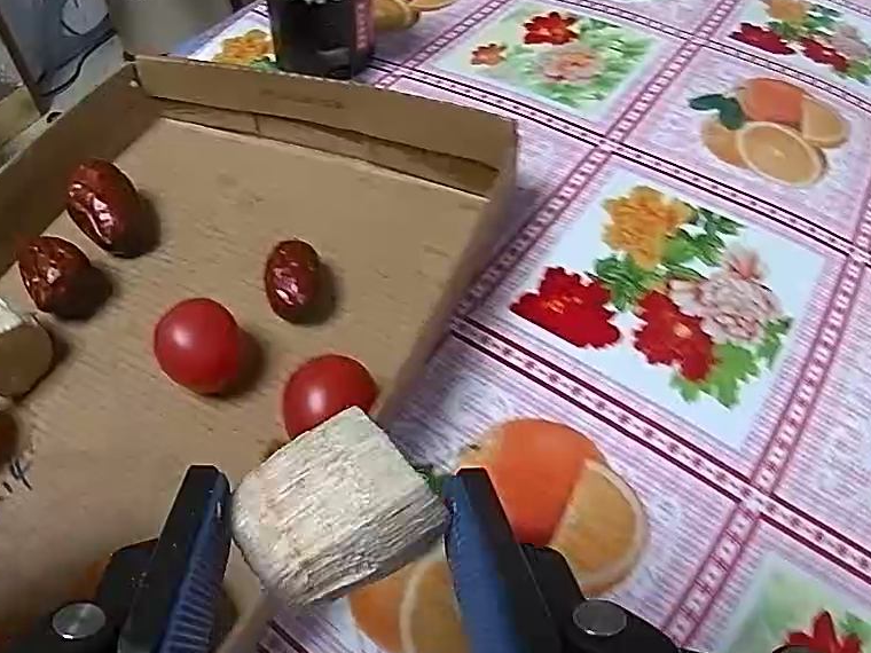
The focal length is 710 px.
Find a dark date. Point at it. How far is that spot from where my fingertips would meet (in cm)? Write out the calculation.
Where the fingertips would meet: pixel (338, 499), depth ≈ 12.9 cm
Dark date: pixel (291, 274), depth ≈ 24.7 cm
Ahead = object depth - fingertip depth = 24.7 - 12.9 = 11.8 cm
Right of the fingertips ≈ -1.5 cm
Down from the fingertips ≈ -4.7 cm
Total distance = √(ahead² + right² + down²) = √(11.8² + (-1.5)² + (-4.7)²) = 12.8 cm
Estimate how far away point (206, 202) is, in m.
0.306
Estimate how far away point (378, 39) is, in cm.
39.1
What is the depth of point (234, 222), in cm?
29.4
